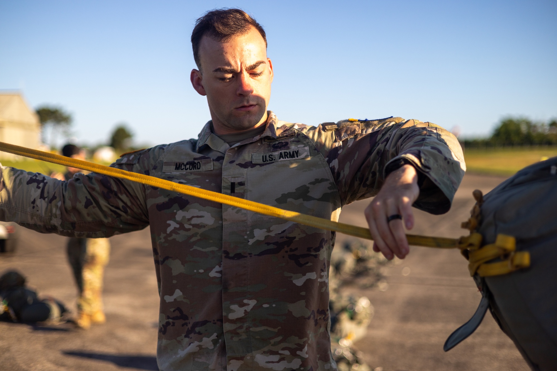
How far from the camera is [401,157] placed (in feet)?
4.36

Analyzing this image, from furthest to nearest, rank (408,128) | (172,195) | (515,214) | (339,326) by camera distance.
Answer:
1. (339,326)
2. (172,195)
3. (408,128)
4. (515,214)

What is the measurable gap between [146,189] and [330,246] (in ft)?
2.99

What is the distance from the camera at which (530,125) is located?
73.5 ft

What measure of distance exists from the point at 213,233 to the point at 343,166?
64 cm

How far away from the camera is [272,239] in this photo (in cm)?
179

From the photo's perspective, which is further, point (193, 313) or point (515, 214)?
point (193, 313)

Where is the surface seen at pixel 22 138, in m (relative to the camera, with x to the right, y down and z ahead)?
(-22.59, -4.11, 36.50)

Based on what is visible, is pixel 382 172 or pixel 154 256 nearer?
pixel 382 172

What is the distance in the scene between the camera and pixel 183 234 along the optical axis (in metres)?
1.87

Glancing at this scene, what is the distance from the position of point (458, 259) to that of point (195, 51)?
8.34 meters

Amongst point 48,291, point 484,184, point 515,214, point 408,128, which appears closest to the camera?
point 515,214

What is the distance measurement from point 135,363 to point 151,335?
2.39 feet

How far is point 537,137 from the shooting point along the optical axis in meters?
23.9

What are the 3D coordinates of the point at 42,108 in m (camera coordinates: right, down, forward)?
(-40.86, -13.41, 71.62)

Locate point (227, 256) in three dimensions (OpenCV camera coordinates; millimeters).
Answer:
(-221, 309, 1792)

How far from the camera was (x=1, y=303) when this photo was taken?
5.36 meters

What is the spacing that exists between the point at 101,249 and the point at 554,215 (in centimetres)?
562

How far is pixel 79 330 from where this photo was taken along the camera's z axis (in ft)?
17.8

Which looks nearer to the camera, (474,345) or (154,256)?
(154,256)

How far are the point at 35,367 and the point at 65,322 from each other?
4.44 ft

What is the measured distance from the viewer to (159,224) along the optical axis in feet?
6.31

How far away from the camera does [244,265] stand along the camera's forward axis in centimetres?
178
